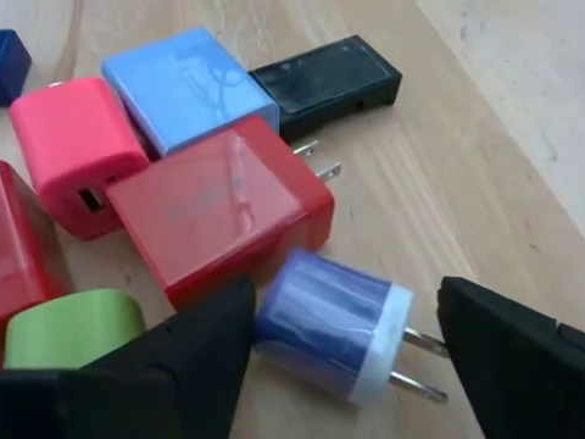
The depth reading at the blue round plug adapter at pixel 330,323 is 9.0 cm.
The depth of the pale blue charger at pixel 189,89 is 14.1 cm.
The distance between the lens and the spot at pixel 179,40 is 15.7 cm.
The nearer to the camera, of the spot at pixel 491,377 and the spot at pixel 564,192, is the spot at pixel 491,377.
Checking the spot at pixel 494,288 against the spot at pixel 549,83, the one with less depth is the spot at pixel 494,288.
